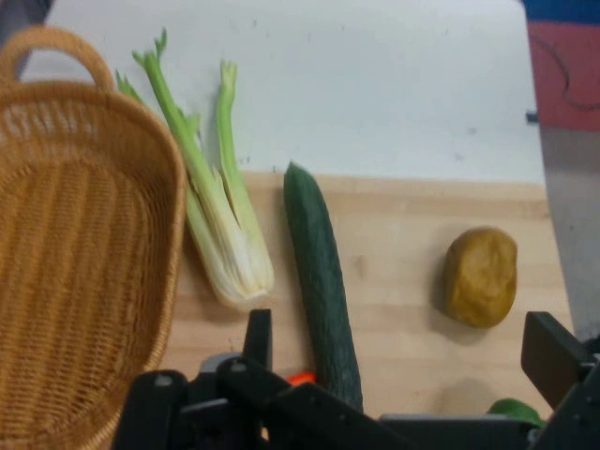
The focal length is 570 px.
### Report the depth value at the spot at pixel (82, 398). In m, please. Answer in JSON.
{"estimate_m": 0.457}

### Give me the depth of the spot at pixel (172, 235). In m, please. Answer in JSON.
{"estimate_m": 0.454}

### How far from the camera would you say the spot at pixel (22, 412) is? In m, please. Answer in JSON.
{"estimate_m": 0.451}

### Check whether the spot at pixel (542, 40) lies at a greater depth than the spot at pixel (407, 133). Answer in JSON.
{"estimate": true}

